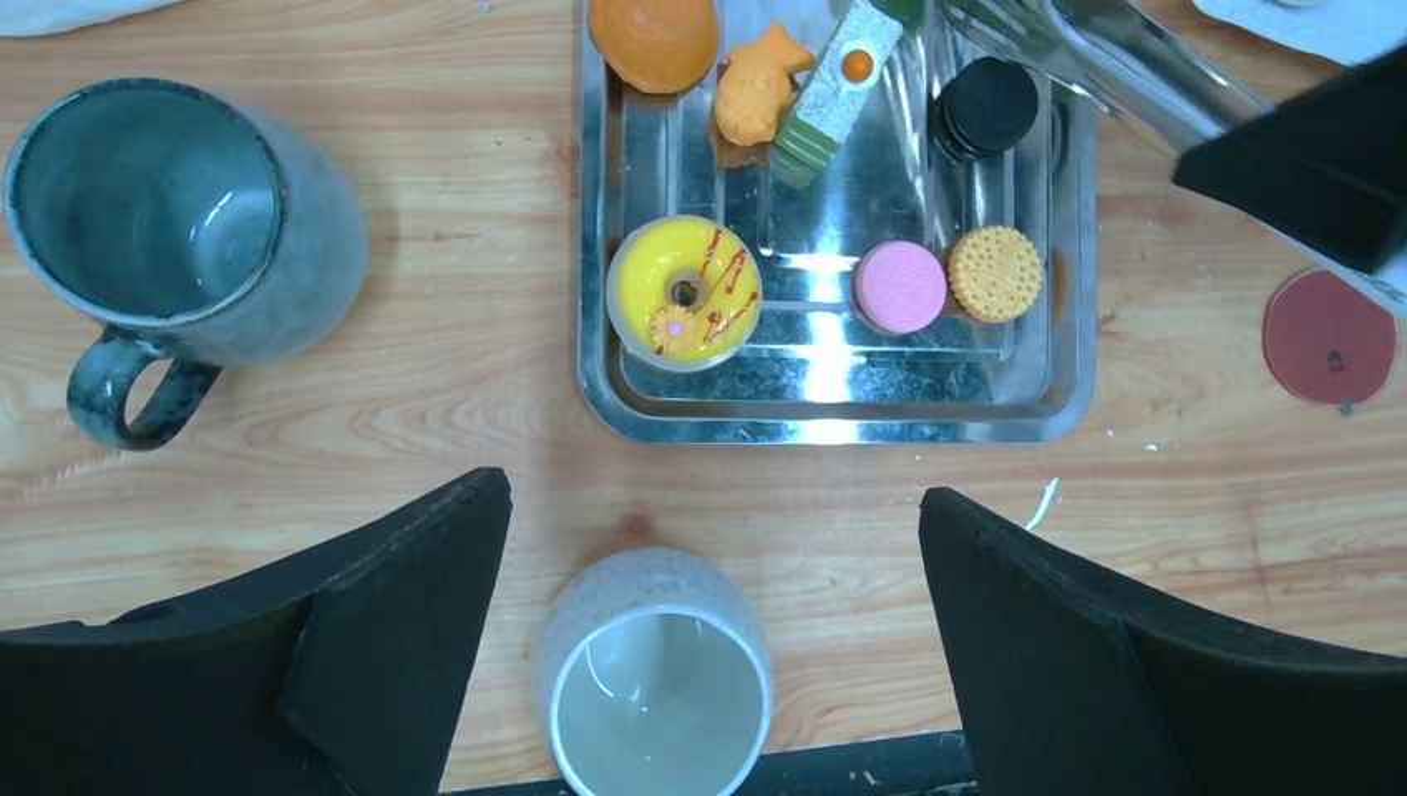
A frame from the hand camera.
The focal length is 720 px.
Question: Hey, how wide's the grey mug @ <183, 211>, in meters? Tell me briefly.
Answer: 0.090 m wide.

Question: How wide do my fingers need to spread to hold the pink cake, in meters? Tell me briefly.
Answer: About 0.046 m across.

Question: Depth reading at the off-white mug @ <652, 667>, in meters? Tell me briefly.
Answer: Approximately 0.332 m.

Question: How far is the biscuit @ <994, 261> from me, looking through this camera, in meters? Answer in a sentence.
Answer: I'd say 0.352 m.

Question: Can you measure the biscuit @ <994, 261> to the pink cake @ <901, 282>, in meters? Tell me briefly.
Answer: About 0.049 m, straight-line.

